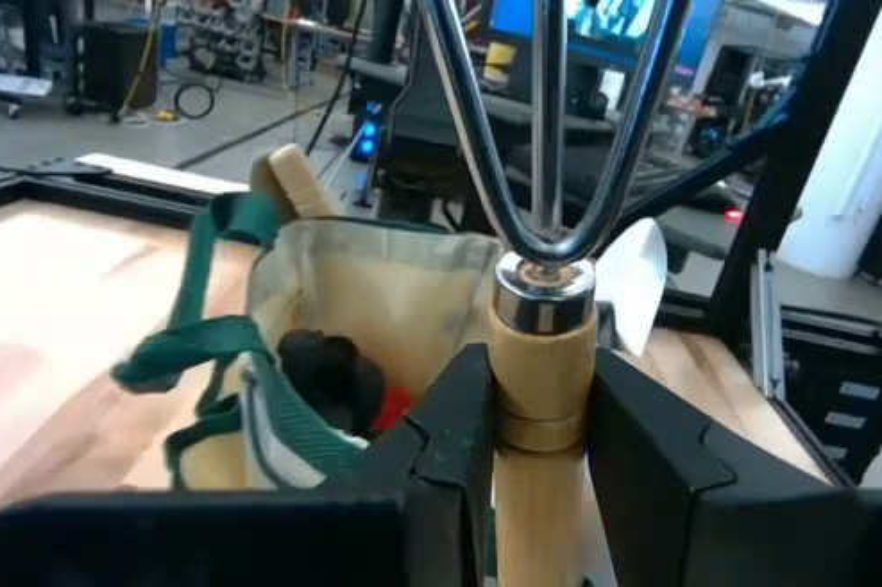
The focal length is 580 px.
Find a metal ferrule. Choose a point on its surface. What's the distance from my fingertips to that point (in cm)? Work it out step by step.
Where the fingertips would meet: pixel (540, 371), depth: about 11.0 cm
Metal ferrule: pixel (542, 297), depth: about 8.6 cm
Ahead = object depth - fingertip depth = 8.6 - 11.0 = -2.4 cm
Right of the fingertips: about -0.2 cm
Down from the fingertips: about -1.5 cm
Straight-line distance = sqrt(ahead^2 + right^2 + down^2) = sqrt((-2.4)^2 + (-0.2)^2 + (-1.5)^2) = 2.8 cm
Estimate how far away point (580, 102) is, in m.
1.061
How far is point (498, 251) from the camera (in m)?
0.273
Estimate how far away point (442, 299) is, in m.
0.289
